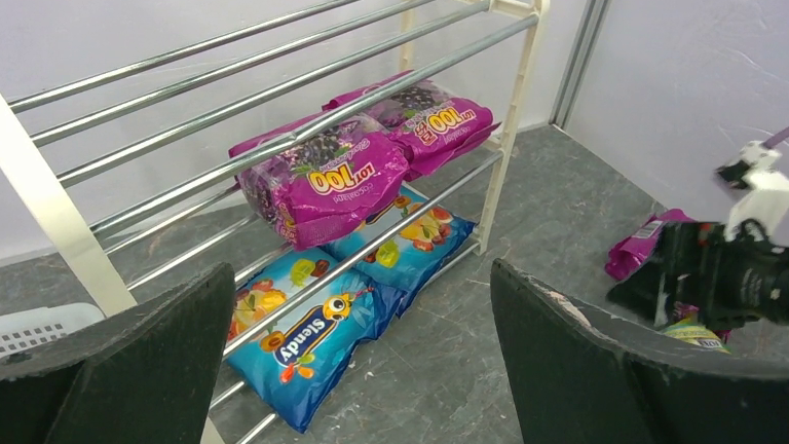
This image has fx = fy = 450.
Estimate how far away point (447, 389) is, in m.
0.525
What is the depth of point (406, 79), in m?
0.340
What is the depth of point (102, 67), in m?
0.577
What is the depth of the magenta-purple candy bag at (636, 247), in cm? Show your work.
True size: about 14.0 cm
Edges: (607, 273), (679, 210)
Apparent size = sqrt((679 - 607)^2 + (273 - 210)^2) = 96 px
Depth = focal length * true size / apparent size = 450 * 14.0 / 96 = 65.6 cm
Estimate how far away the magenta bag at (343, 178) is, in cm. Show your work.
True size: about 14.6 cm
Edges: (264, 218), (400, 150)
Apparent size = sqrt((400 - 264)^2 + (218 - 150)^2) = 152 px
Depth = focal length * true size / apparent size = 450 * 14.6 / 152 = 43.2 cm
